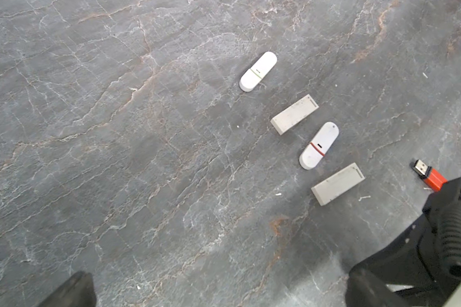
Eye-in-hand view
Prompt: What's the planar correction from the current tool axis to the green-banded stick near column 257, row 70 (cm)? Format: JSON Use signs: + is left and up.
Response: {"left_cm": -4.2, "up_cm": 0.4}

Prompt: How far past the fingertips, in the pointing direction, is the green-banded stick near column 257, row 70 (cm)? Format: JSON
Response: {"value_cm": 23.1}

